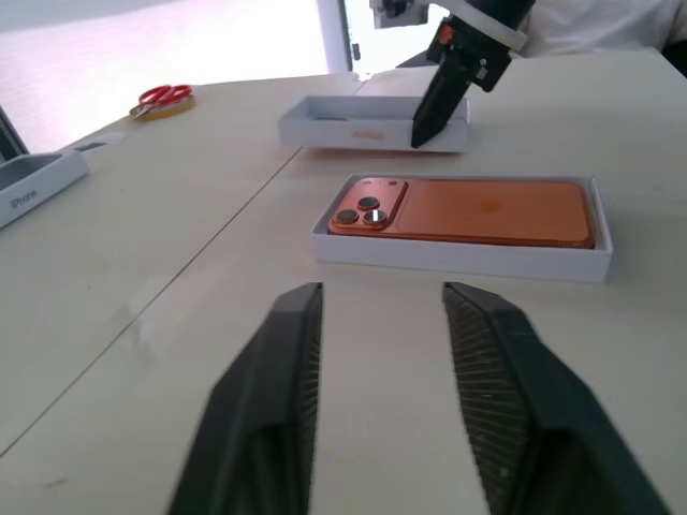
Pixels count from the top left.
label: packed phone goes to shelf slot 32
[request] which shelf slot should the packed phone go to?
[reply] slot 32
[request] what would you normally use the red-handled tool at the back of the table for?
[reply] cutting things
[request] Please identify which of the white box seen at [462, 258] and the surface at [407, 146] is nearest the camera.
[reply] white box seen at [462, 258]
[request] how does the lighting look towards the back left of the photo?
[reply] it's very bright and washed out there.
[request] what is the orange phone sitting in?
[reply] an open white box
